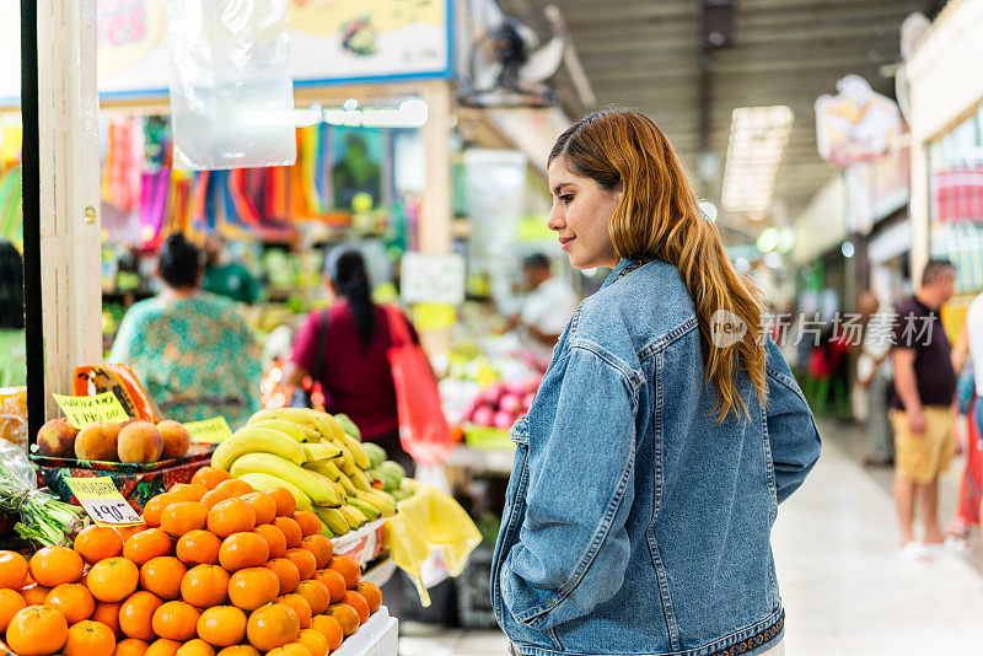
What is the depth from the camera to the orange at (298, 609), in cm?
153.7
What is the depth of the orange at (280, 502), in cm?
177.0
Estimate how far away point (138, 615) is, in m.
1.46
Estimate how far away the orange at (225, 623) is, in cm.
143.8
